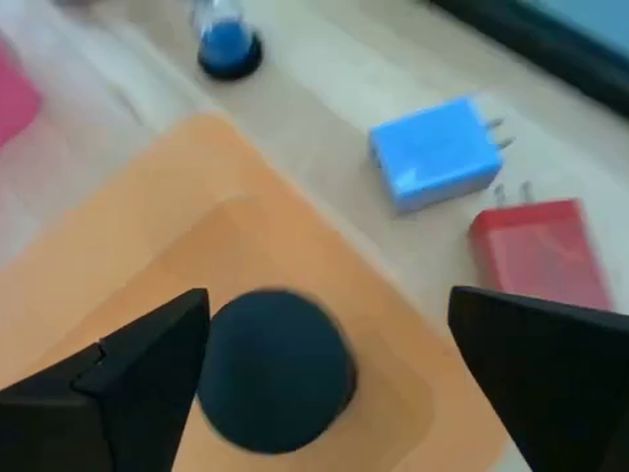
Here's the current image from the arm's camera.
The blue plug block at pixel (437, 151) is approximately 5.8 cm in width.
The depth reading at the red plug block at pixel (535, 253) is 19.3 cm.
